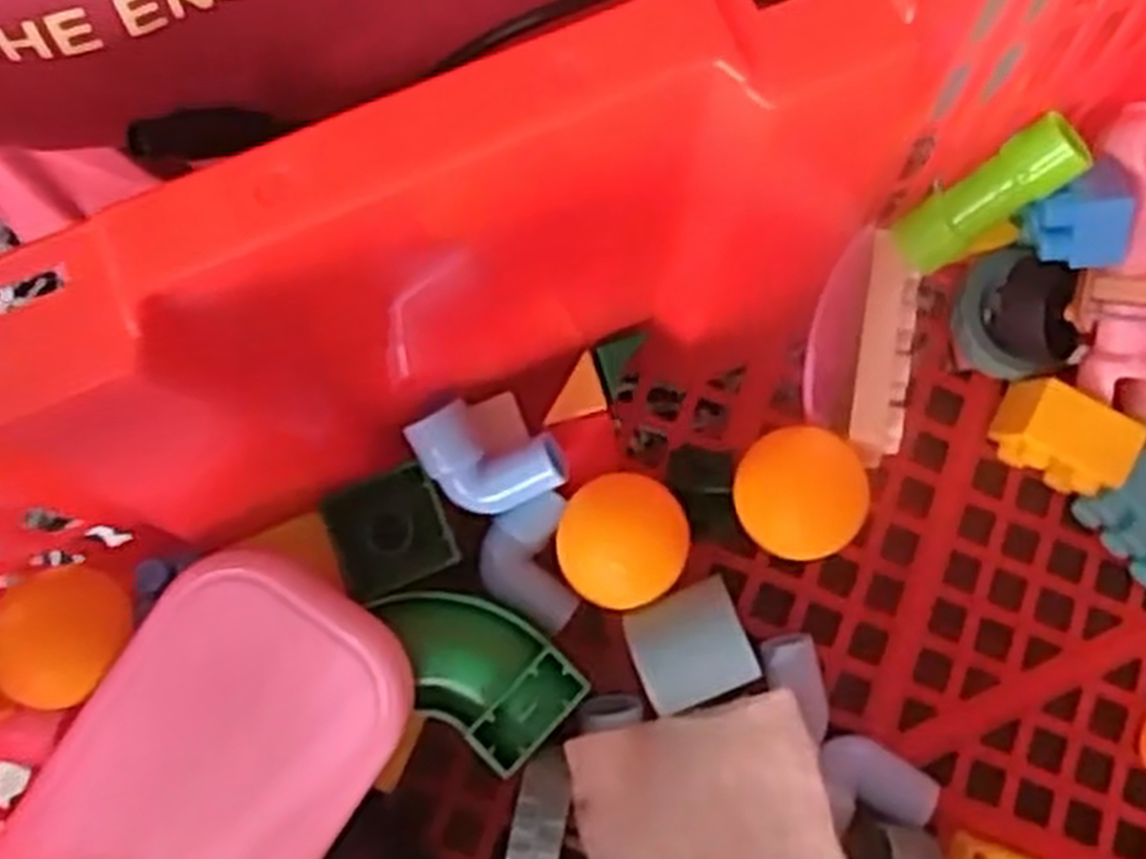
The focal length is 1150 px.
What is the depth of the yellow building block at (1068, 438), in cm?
34.2
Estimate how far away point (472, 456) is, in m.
0.319
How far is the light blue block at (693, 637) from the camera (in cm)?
32.2
